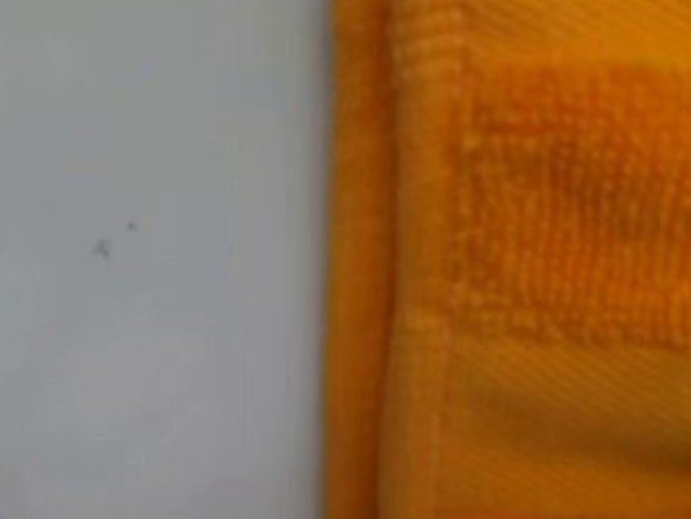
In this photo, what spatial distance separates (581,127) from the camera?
0.098 metres

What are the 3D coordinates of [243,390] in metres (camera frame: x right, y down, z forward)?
(-0.013, 0.016, 0.123)

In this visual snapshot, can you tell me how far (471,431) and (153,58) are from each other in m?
0.057

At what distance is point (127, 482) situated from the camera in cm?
13.0

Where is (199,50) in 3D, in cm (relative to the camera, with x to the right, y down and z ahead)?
(-1.6, -2.2, 10.5)

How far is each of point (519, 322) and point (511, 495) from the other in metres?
0.027

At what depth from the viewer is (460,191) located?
0.338 ft

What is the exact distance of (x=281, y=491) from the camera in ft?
0.428

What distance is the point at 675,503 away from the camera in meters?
0.127

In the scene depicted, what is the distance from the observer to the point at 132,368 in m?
0.121

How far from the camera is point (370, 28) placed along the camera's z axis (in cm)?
10.1

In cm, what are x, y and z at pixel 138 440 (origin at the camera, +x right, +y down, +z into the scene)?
(-2.6, 2.3, 12.6)

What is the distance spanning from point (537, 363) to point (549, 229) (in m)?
0.017

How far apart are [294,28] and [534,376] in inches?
1.89

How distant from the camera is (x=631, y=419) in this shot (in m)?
0.119

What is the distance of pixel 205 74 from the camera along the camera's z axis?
0.106 meters

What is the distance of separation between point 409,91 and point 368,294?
0.086ft

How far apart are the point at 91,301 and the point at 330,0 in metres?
0.045
